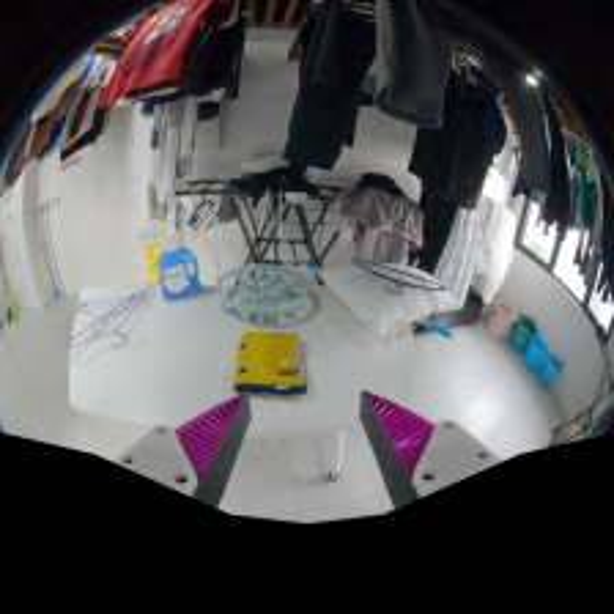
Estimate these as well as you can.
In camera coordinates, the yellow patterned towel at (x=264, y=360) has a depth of 57.5 centimetres.
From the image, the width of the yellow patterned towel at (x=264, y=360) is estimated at 15.0 centimetres.
